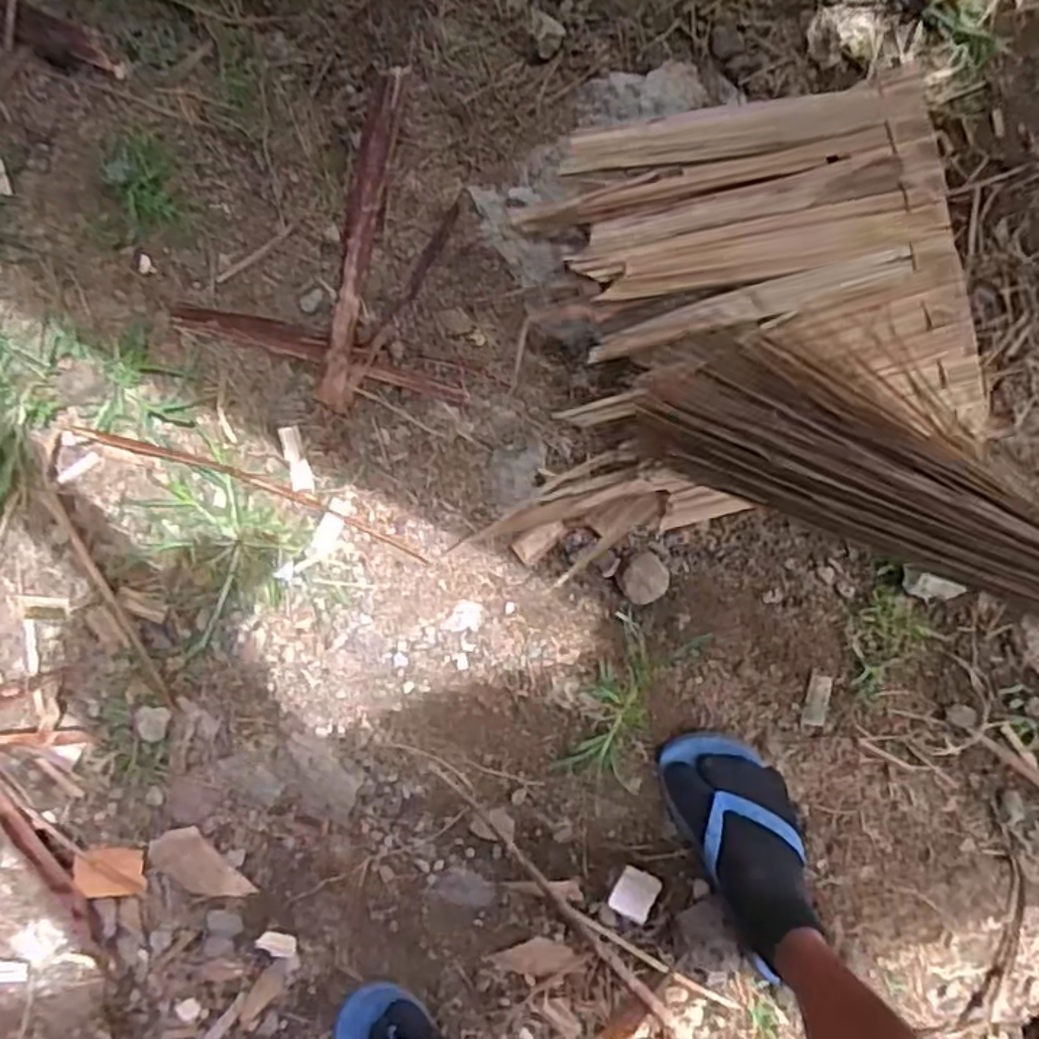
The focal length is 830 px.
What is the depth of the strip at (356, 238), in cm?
77.6
